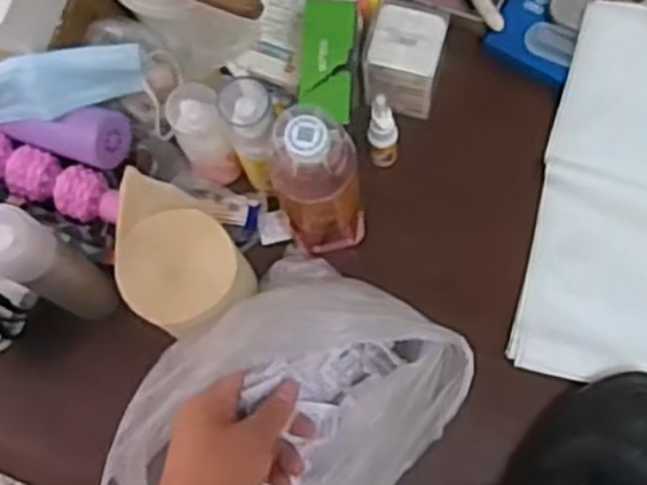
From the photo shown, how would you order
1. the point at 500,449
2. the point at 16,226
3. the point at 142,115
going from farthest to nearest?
1. the point at 142,115
2. the point at 500,449
3. the point at 16,226

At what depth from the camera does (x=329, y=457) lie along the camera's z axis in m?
0.648

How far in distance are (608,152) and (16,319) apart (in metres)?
0.524

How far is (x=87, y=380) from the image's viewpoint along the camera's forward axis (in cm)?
81.7

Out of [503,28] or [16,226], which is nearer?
[16,226]

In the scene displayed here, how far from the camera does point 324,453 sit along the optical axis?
25.75 inches

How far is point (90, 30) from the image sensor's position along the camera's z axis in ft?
2.542

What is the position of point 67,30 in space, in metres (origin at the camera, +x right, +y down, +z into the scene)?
(-0.209, -0.173, 0.750)

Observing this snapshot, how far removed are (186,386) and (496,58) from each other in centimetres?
43.2

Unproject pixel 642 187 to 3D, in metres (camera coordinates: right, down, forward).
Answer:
(0.287, -0.049, 0.762)

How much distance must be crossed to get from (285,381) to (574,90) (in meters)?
0.385

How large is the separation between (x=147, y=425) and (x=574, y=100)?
1.512 ft

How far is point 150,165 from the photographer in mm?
790

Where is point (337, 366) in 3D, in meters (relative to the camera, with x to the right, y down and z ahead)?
(0.012, 0.106, 0.723)

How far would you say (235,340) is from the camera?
1.859ft

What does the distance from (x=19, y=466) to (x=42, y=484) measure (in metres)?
0.026

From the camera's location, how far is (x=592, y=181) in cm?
76.7

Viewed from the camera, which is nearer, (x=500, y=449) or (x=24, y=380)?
(x=500, y=449)

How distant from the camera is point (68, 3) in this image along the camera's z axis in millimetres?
745

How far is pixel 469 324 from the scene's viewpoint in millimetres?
741

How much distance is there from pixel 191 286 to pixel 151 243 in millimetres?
44

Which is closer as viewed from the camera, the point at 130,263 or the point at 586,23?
the point at 130,263

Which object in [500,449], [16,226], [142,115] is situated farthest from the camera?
[142,115]
